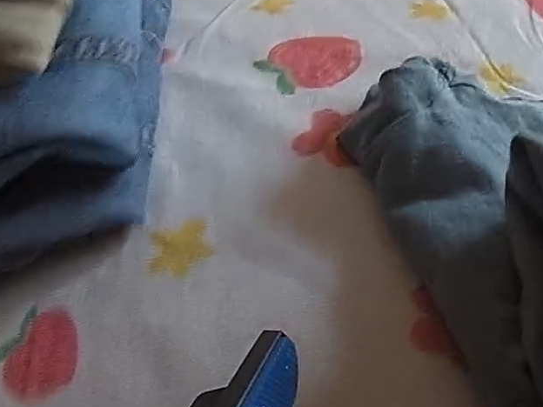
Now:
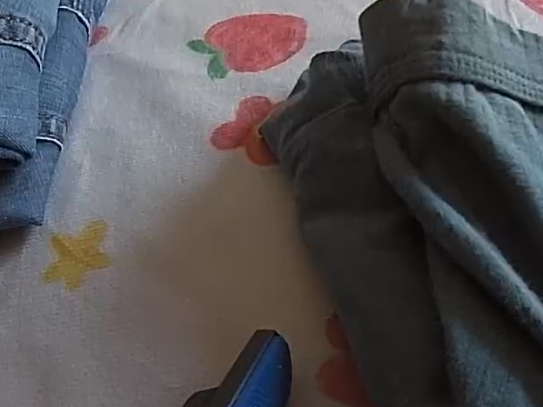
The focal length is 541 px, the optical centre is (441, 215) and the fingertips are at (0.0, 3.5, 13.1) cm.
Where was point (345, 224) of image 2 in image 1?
[428, 209]
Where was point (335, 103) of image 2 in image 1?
[407, 111]
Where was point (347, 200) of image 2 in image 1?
[428, 189]
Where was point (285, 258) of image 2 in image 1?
[373, 244]
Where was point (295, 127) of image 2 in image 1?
[374, 132]
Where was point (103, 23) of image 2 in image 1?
[167, 44]
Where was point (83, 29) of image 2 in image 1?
[156, 49]
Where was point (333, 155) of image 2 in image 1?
[411, 153]
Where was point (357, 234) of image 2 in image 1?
[440, 216]
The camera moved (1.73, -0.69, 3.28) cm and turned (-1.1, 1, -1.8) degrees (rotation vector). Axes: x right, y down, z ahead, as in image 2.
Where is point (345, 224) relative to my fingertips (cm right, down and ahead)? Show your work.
Match in image 1: (428, 209)
Lens distortion: small
Without the rotation = (428, 209) rotated by (1.1, -1, 1.8) degrees = (419, 198)
Disparity in x = 419 - 345 = 74 px
Pixels from centre = 419 - 441 = -22 px
Depth = (focal length · move right - pixels from centre · move ahead) / disparity = (541 · 1.73 - (-22) · 3.28) / 74 = (935.93 - (-72.16)) / 74 = 1008.09 / 74 = 13.6 cm
Right of the camera = (x - centre x) · depth / focal length = (345 - 441) · 13.6 / 541 = -2.4 cm
Down from the camera = (y - centre y) · depth / focal length = (224 - 215) · 13.6 / 541 = 0.2 cm
Offset = (right, down, depth) - fingertips = (-2.4, 0.2, 13.6) - (0.0, 3.5, 13.1) = (-2.4, -3.3, 0.5) cm
Between the fingers? no
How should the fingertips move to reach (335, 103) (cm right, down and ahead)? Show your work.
Match in image 1: (407, 111)
Lens distortion: small
Without the rotation = (407, 111) rotated by (1.1, -1, 1.8) degrees = (401, 99)
Disparity in x = 401 - 335 = 66 px
Pixels from centre = 401 - 441 = -40 px
Depth = (focal length · move right - pixels from centre · move ahead) / disparity = (541 · 1.73 - (-40) · 3.28) / 66 = (935.93 - (-131.2)) / 66 = 1067.13 / 66 = 16.2 cm
Right of the camera = (x - centre x) · depth / focal length = (335 - 441) · 16.2 / 541 = -3.2 cm
Down from the camera = (y - centre y) · depth / focal length = (103 - 215) · 16.2 / 541 = -3.4 cm
Offset = (right, down, depth) - fingertips = (-3.2, -3.4, 16.2) - (0.0, 3.5, 13.1) = (-3.2, -6.9, 3.1) cm
Between the fingers? no
